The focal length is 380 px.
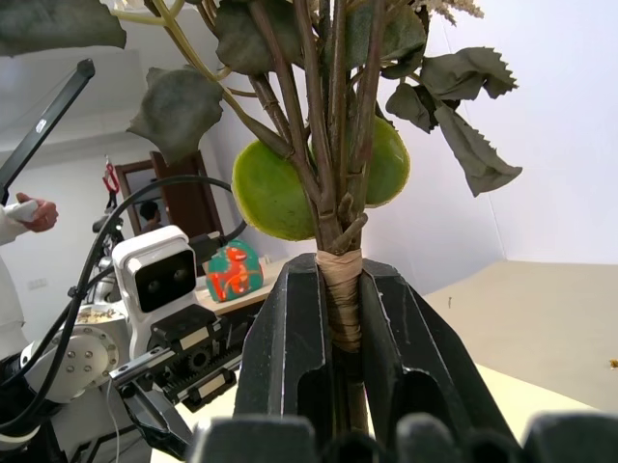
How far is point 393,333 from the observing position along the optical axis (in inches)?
2.53

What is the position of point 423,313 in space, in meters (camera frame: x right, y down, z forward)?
(0.022, 0.015, 0.069)

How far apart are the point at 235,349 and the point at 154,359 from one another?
0.059 m

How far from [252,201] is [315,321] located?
0.126 feet

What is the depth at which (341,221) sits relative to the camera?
0.290ft

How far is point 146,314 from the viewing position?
237 mm

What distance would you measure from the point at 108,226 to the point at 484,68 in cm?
25.5

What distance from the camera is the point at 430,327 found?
67 mm

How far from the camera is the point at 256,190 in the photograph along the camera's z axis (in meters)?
0.092

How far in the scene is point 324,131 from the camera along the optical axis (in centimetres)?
8.5

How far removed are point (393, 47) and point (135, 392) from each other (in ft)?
0.676

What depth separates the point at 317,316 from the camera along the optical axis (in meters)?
0.067

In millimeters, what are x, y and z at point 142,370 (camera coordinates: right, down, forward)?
(-91, 79, 214)

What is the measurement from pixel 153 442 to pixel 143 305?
0.259 ft

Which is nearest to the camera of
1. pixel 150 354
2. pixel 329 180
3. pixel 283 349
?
pixel 283 349

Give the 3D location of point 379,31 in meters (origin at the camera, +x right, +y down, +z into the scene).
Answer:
(0.016, -0.042, 0.080)

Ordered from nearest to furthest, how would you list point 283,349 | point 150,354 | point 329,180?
point 283,349, point 329,180, point 150,354

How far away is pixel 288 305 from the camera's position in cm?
7.0

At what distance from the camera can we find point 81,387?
0.293 m

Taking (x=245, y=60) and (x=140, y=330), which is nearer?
(x=245, y=60)

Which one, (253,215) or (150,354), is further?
(150,354)

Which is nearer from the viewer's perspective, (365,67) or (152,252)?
(365,67)
